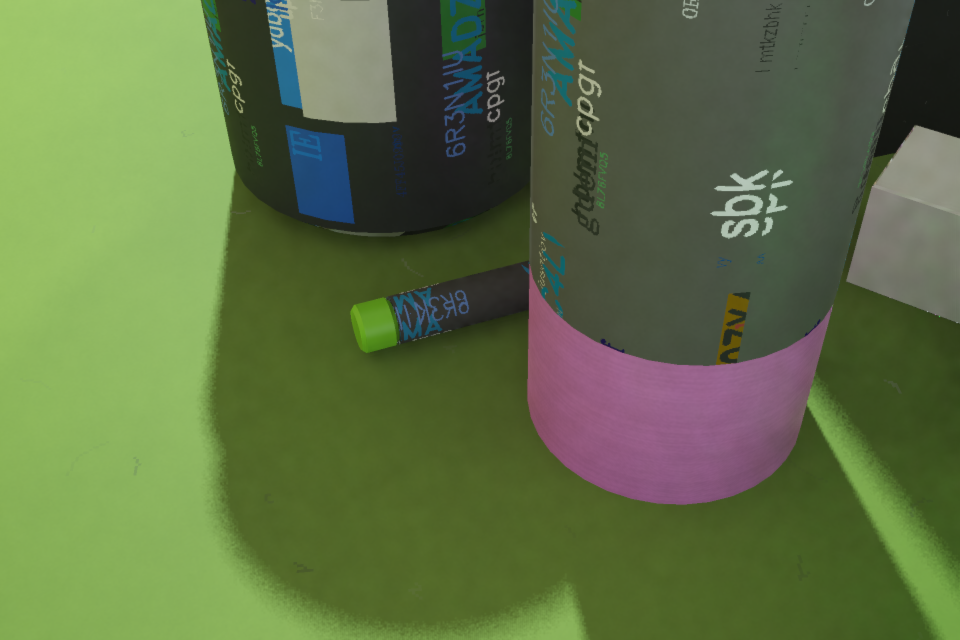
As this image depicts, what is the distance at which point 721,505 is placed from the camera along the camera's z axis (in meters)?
0.23

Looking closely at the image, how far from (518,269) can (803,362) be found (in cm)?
7.6

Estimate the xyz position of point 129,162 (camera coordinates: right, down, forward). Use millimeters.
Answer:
(-99, -45, 318)

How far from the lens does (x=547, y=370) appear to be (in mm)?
224

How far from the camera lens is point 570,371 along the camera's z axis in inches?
8.49

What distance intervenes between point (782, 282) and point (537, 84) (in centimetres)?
5.3

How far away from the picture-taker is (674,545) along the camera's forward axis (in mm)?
220

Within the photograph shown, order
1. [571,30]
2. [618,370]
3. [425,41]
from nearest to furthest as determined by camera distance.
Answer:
1. [571,30]
2. [618,370]
3. [425,41]

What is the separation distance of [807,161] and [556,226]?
0.148 ft

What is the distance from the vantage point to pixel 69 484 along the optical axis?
0.23 meters

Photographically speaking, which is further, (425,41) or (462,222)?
(462,222)

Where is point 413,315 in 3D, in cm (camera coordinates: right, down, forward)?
(-1.5, -0.1, 25.6)

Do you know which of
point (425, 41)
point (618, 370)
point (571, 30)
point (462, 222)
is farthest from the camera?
point (462, 222)

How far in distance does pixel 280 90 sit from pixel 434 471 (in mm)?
96

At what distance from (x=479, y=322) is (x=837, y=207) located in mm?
100

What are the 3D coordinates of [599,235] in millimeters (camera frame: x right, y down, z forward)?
(20, -14, 189)

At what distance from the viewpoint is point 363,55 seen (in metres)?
0.25

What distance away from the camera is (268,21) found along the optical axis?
0.818 ft

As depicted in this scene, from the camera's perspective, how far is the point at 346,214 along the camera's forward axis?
0.920 ft

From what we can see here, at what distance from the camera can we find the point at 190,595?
214 mm

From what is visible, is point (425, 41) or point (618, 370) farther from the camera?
point (425, 41)

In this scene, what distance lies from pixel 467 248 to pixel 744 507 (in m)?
0.10
